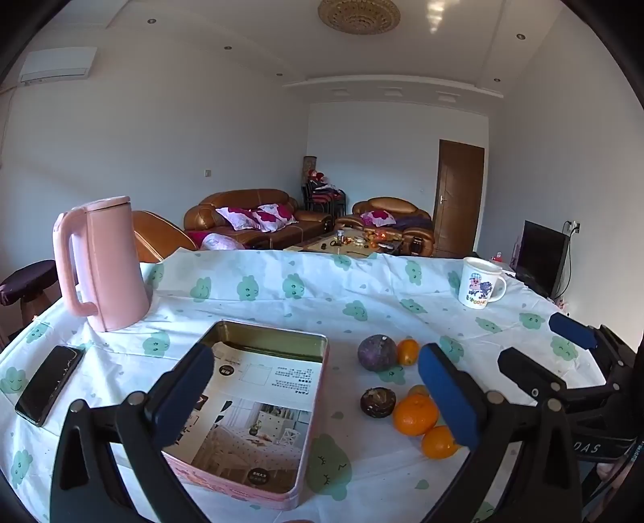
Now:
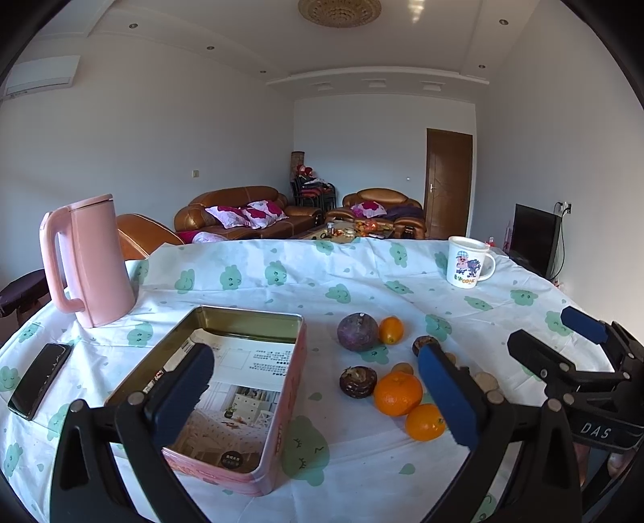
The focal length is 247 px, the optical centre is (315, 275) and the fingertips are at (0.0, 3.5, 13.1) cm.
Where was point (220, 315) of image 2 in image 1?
[241, 330]
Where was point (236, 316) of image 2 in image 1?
[259, 332]
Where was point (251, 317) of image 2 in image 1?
[274, 334]
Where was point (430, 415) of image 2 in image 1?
[445, 436]
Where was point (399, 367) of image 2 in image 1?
[417, 390]
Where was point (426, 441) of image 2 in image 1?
[440, 459]
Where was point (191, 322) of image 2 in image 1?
[212, 336]
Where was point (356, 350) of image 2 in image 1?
[375, 370]
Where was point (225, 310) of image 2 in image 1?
[247, 326]
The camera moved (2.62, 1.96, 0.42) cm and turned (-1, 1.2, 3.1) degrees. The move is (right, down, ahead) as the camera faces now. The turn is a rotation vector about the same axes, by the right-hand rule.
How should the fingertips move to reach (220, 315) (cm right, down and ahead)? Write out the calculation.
Same point in image 1: (241, 330)
Lens distortion: too large to triangulate
Estimated depth: about 30.6 cm
Right of the camera: about -12.5 cm
Down from the camera: about 5.3 cm
Offset = (right, down, depth) - fingertips = (-12.5, 5.3, 30.6) - (0.0, 3.5, 13.1) = (-12.5, 1.8, 17.5) cm
Between the fingers? no
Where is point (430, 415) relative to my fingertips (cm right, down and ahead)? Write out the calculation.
Same point in image 1: (445, 436)
Lens distortion: too large to triangulate
Estimated depth: about 16.6 cm
Right of the camera: about 9.6 cm
Down from the camera: about 11.7 cm
Offset = (right, down, depth) - fingertips = (9.6, 11.7, 16.6) - (0.0, 3.5, 13.1) = (9.6, 8.2, 3.5) cm
Between the fingers? no
